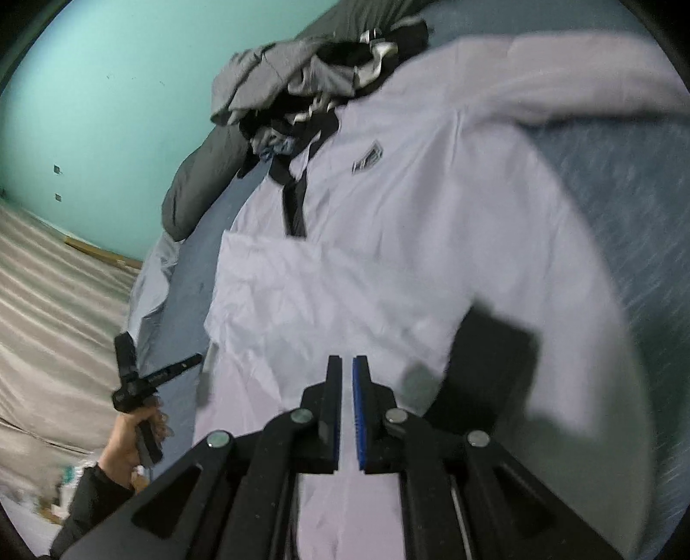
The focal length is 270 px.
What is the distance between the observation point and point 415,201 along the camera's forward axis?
199 mm

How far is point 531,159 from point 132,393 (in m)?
0.543

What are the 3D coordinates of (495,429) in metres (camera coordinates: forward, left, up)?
(0.101, -0.075, -0.073)

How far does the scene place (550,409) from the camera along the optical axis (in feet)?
0.280

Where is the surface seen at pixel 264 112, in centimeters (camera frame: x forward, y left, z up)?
(48.5, 17.5, 37.1)

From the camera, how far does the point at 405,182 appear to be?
0.211 meters

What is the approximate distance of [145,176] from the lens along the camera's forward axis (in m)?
1.101

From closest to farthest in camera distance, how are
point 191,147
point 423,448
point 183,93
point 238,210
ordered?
point 423,448 < point 238,210 < point 183,93 < point 191,147

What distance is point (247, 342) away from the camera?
0.925 feet

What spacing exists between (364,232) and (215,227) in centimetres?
66.1

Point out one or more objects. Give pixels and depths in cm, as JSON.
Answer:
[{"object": "shirt", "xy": [388, 240], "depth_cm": 20.9}]

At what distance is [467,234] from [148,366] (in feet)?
4.152

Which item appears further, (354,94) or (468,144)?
(354,94)

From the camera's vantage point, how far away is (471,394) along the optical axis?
0.365ft

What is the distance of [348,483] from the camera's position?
0.137 m

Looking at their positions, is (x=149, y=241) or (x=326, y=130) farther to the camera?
(x=149, y=241)

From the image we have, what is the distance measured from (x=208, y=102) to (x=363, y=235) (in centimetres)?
117.1

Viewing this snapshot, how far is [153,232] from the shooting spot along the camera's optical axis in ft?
4.690
